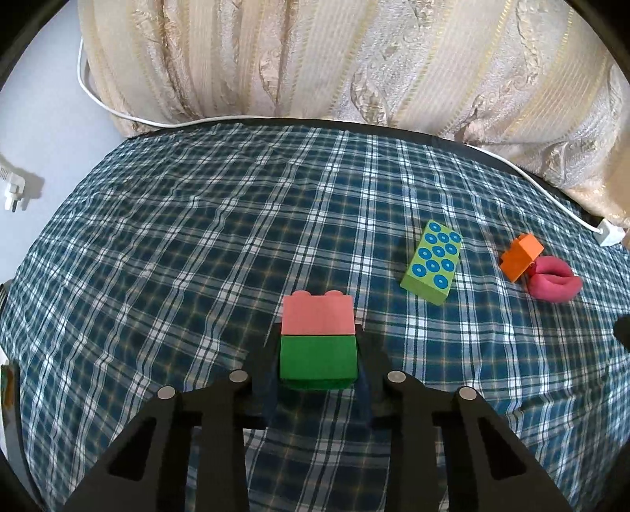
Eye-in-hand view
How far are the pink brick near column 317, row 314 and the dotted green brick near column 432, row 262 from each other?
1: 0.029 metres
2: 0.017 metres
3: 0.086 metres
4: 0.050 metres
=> 3
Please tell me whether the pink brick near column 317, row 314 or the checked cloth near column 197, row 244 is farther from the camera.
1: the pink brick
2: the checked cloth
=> 2
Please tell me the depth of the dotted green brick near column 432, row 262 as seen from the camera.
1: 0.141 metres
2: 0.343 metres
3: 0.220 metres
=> 1
